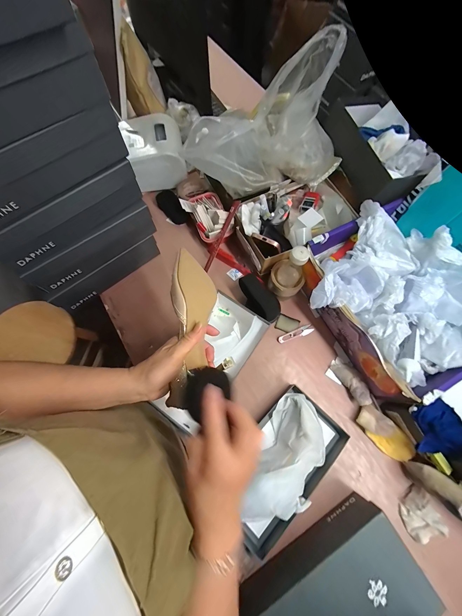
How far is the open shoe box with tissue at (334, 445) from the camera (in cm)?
49.9
